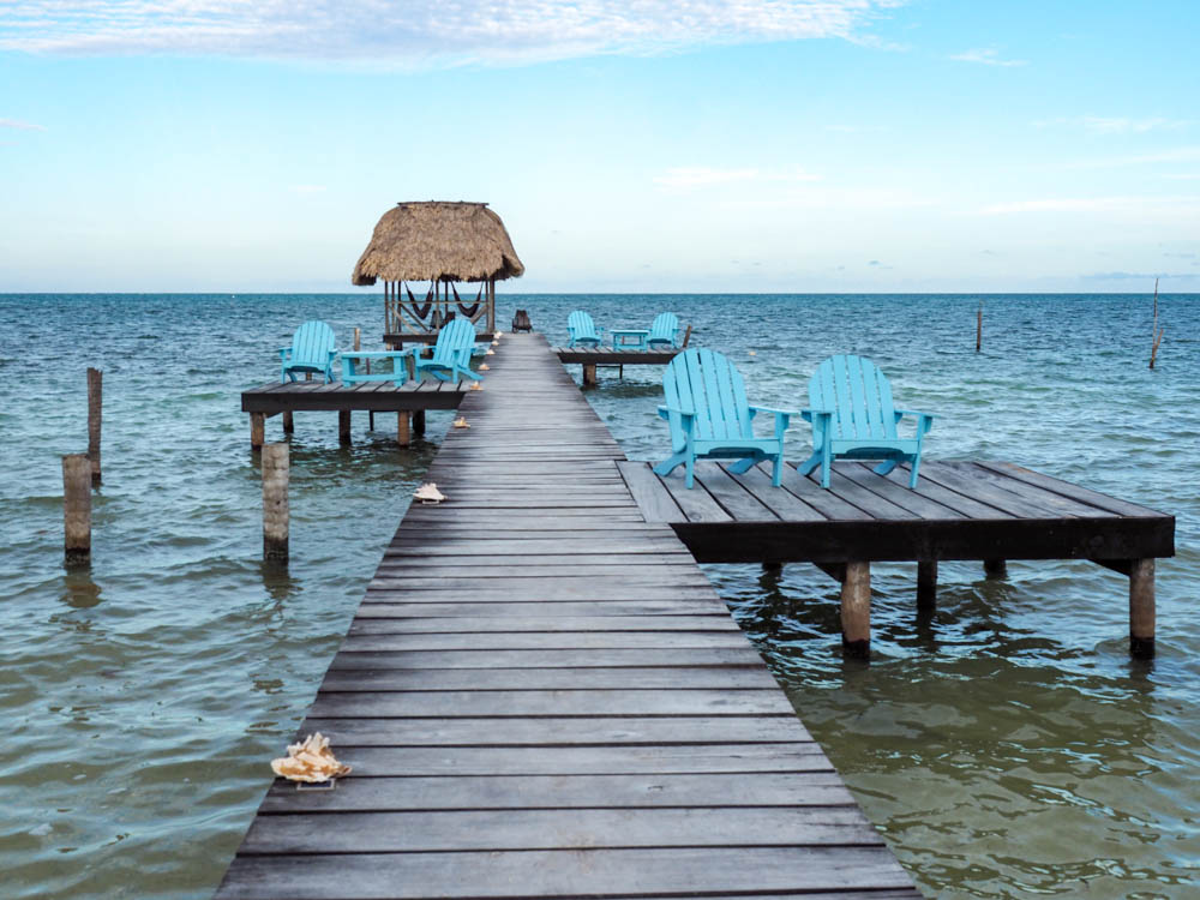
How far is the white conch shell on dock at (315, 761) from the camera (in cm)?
245.1
